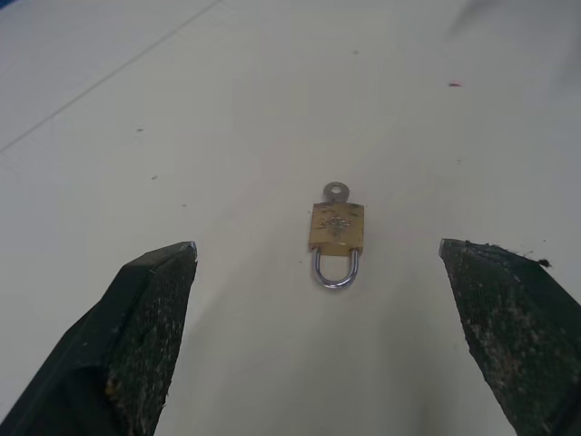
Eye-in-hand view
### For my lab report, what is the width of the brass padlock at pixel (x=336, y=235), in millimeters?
Around 23 millimeters across.

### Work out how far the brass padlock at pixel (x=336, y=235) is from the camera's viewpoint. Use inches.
Roughly 6.2 inches from the viewpoint.

